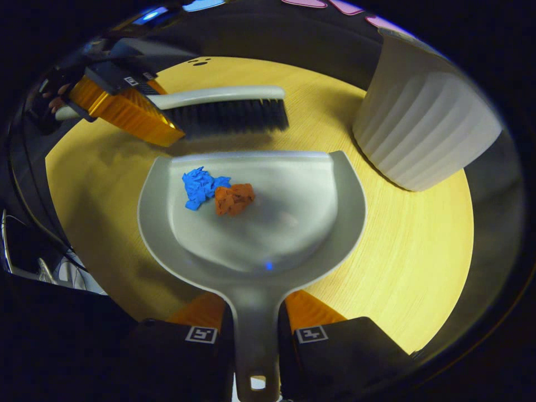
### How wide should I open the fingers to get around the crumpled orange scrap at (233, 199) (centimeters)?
About 3.8 cm.

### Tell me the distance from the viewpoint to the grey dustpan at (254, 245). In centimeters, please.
Maybe 15.7 cm.

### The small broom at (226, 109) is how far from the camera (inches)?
The small broom at (226, 109) sits about 5.5 in away.

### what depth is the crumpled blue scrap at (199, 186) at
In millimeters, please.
Roughly 175 mm from the viewpoint.

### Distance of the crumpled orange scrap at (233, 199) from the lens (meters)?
I'd say 0.170 m.

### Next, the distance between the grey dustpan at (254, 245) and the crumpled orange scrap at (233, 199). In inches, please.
roughly 2.1 in

